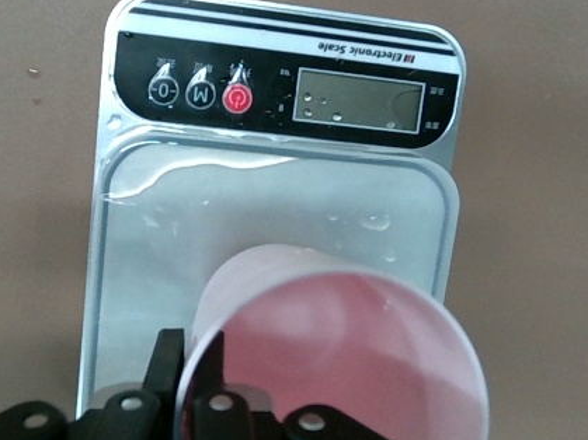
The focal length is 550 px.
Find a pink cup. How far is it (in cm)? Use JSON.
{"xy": [322, 328], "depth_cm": 21.1}
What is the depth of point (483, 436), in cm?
15.3
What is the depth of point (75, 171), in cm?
23.4
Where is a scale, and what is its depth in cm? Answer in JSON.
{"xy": [263, 124], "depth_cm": 21.5}
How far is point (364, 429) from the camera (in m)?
0.108
